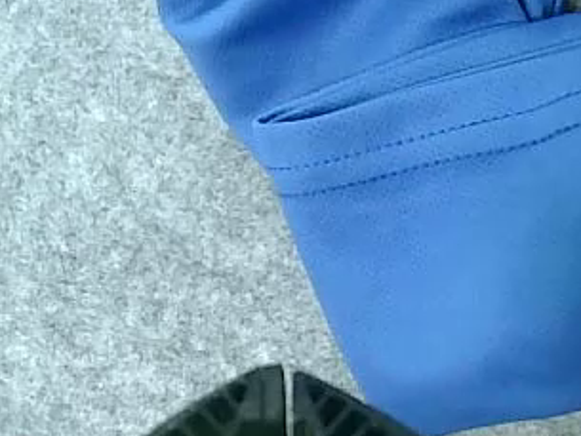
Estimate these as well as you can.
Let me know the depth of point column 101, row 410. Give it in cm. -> 26.7
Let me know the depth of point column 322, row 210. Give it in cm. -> 19.9
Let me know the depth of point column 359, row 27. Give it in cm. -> 20.2
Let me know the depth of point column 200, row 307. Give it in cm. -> 25.4
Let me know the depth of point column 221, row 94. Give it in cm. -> 21.8
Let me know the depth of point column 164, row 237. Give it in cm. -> 25.5
